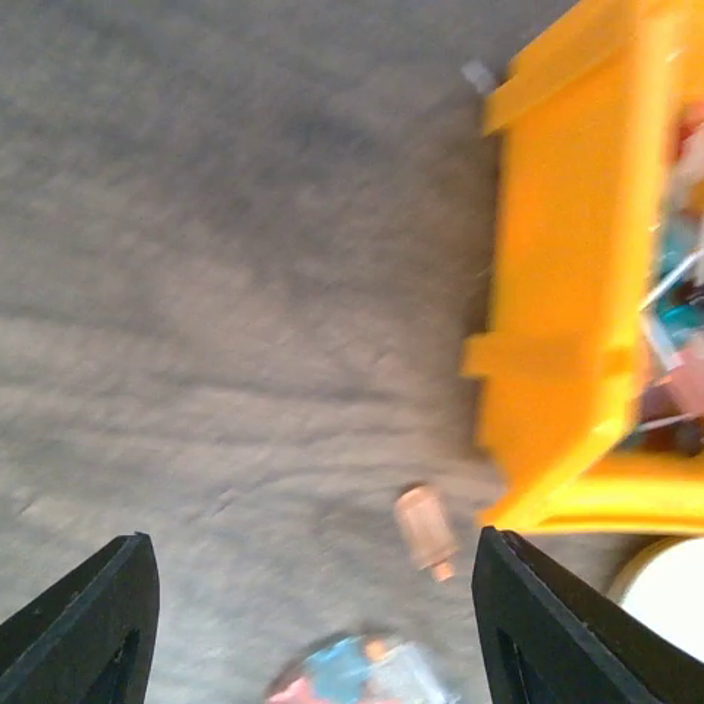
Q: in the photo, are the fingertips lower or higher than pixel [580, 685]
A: higher
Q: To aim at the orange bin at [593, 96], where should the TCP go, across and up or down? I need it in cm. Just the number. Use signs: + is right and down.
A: [+7.6, -7.1]
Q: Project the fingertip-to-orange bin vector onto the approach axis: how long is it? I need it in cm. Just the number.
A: 10.1
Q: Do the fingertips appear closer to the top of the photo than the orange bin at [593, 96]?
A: no
